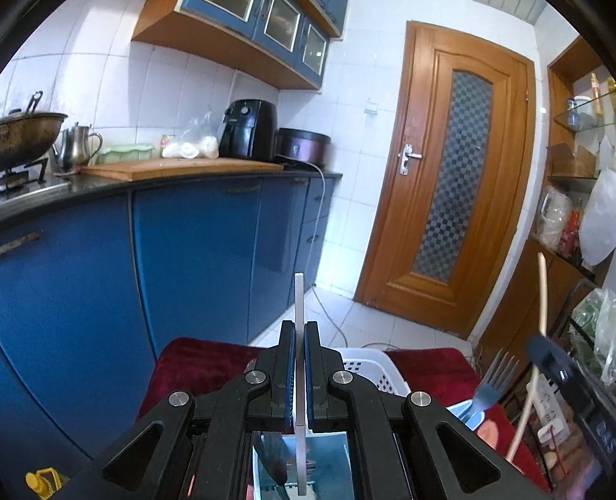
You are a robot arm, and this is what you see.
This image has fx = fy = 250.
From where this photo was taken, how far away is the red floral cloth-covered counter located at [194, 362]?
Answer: It's roughly 12.6 in from the lens.
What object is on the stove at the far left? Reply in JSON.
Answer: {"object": "pan"}
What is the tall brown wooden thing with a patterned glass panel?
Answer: A door
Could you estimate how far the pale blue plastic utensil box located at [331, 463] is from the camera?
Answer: Roughly 5.5 in.
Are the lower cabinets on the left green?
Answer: No, the lower cabinets on the left are blue.
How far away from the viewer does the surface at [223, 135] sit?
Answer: It's about 36.2 in away.
